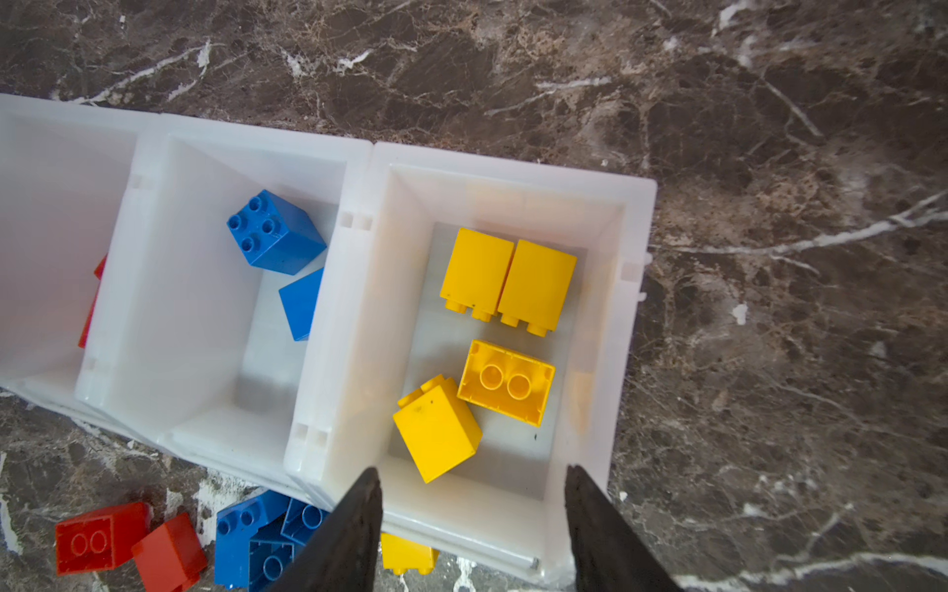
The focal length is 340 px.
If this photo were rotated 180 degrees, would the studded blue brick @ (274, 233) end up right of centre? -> yes
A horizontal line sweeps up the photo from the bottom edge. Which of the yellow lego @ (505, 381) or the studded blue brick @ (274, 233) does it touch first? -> the yellow lego
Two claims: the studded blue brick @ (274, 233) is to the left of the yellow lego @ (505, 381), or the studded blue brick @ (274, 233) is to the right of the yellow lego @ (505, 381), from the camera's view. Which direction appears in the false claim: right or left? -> right
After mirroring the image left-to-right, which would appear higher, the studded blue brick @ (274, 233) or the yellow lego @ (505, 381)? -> the studded blue brick
